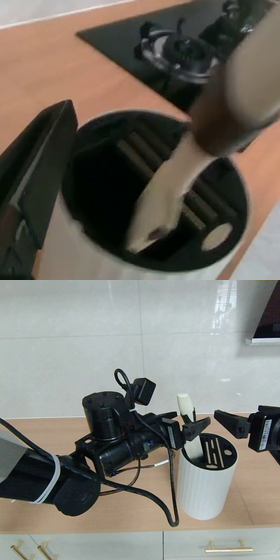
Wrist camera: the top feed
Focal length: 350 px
the burner near x=158, y=41 distance from viewpoint ... 74.7 cm
the holder near x=96, y=163 distance from viewpoint ... 25.1 cm
pixel x=80, y=3 distance from viewpoint ... 80.9 cm
